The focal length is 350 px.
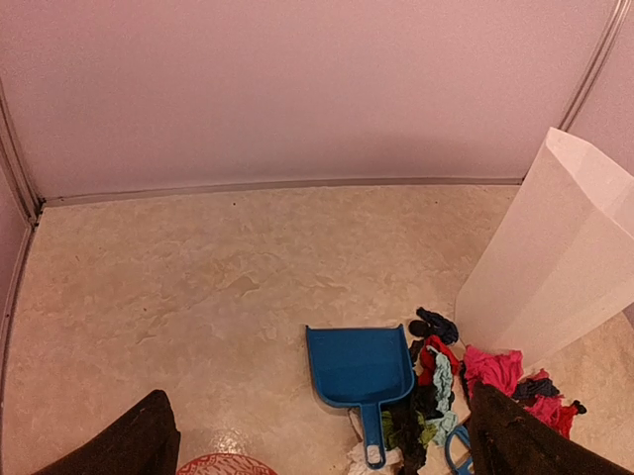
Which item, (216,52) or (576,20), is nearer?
(216,52)

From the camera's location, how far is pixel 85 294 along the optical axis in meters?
0.391

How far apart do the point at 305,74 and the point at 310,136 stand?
11.6 centimetres

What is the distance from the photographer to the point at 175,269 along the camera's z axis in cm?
45.2

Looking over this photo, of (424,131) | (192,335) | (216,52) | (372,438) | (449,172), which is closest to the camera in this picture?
(372,438)

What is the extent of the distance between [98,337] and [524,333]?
51.5 centimetres

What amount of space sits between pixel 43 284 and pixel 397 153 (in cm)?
65.7

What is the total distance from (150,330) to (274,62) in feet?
1.319

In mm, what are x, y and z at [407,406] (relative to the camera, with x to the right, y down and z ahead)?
(101, 191, 357)

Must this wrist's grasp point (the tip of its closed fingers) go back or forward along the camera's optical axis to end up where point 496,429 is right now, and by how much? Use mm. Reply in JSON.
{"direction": "back", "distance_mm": 18}

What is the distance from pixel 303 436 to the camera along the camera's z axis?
13.31 inches

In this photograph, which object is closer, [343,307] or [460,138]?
[343,307]

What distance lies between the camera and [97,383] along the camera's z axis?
321 millimetres

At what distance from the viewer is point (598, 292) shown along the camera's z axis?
10.43 inches

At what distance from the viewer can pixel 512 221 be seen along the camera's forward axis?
0.364m

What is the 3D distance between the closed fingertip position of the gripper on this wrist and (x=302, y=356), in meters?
0.326

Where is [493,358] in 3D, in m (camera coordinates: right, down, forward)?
(0.226, 0.155, 0.394)

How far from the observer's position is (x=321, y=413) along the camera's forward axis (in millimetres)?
360

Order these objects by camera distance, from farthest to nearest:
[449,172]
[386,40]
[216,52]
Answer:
[449,172] → [386,40] → [216,52]

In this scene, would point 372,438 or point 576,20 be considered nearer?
point 372,438

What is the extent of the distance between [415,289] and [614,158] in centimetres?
64.5

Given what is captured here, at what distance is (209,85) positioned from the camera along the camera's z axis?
0.460 meters

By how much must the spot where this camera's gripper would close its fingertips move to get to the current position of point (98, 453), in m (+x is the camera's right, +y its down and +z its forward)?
(-0.050, -0.003, -0.038)

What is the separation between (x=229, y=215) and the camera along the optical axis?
54.2cm

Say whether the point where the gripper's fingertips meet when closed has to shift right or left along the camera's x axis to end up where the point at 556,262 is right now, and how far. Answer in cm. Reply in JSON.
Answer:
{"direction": "right", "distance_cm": 23.5}

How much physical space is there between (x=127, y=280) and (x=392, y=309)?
1.210 ft

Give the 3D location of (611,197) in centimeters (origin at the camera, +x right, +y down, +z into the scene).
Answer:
(38.6, -5.3, 34.5)
